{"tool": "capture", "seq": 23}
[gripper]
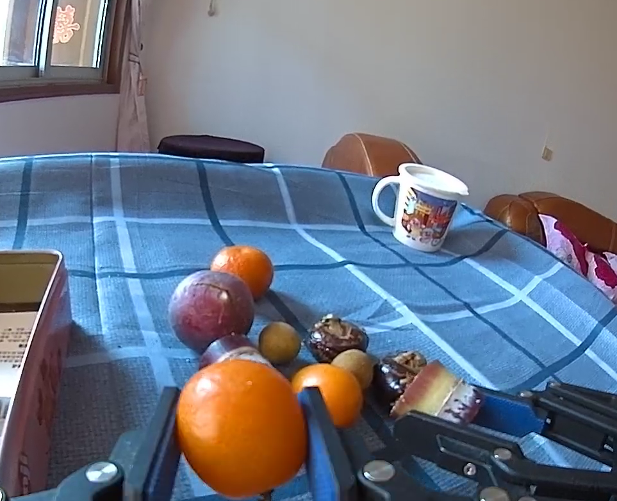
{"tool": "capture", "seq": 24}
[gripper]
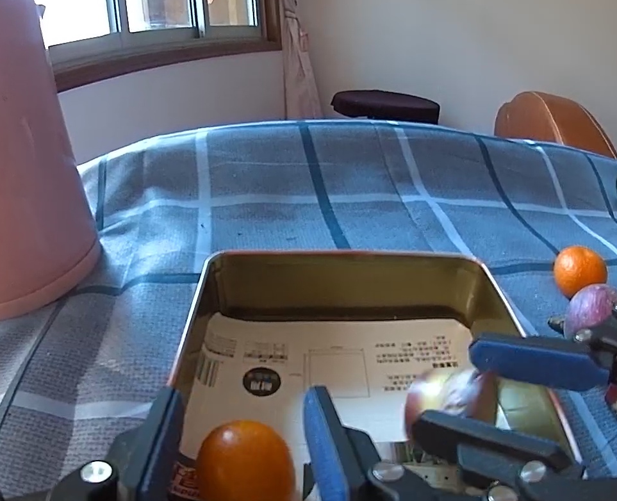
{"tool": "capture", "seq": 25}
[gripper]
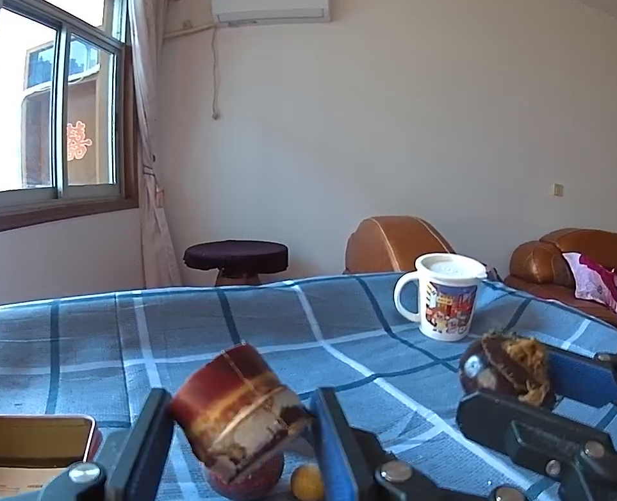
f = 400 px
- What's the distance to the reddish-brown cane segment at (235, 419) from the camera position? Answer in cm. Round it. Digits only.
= 9
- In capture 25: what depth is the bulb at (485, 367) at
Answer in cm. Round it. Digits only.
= 12
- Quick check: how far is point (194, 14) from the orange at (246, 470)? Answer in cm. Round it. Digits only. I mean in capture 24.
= 190
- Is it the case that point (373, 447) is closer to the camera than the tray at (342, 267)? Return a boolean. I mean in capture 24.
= true
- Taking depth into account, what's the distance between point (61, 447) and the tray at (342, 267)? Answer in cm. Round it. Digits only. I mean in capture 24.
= 17
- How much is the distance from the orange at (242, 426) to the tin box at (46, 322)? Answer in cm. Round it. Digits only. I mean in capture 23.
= 13
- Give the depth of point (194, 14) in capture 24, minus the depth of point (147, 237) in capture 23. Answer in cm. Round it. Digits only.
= 118
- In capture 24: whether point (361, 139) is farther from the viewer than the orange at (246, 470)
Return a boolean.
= true
